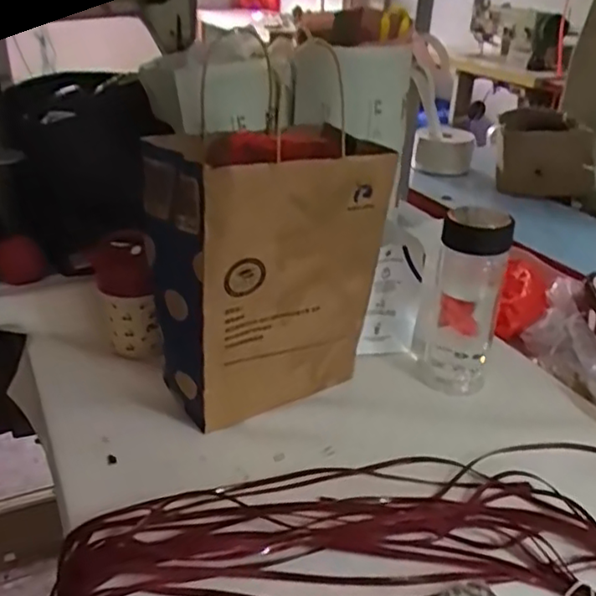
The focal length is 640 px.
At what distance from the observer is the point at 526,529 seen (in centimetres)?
59.7

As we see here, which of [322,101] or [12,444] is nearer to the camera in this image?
[322,101]

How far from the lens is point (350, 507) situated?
0.610 m

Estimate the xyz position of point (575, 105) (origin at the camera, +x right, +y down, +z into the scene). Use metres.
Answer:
(0.578, -0.402, 1.334)

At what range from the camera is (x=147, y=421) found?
711 millimetres

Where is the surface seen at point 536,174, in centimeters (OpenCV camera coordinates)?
(50.3, -26.1, 135.0)

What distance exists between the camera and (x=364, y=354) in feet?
2.818

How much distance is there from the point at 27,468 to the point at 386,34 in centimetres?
135.8

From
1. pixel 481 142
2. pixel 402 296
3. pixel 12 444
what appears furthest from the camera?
pixel 12 444

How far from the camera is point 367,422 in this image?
2.409ft

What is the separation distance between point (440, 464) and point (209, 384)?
25.9cm

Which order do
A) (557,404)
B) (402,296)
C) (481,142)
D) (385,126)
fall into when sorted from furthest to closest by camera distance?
(481,142) > (385,126) > (402,296) > (557,404)

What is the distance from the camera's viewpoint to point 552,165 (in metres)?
1.318

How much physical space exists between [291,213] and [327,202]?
0.043 m

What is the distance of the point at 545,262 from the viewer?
1029mm

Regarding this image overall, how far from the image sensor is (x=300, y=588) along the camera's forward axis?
53.8 cm

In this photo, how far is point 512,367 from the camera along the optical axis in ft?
2.615

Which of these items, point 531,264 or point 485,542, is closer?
point 485,542

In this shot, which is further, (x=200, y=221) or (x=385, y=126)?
(x=385, y=126)

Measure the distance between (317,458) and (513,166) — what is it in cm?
93.2

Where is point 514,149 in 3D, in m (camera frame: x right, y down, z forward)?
(0.456, -0.313, 1.349)

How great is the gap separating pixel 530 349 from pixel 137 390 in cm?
56.7

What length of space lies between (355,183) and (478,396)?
32.4 centimetres
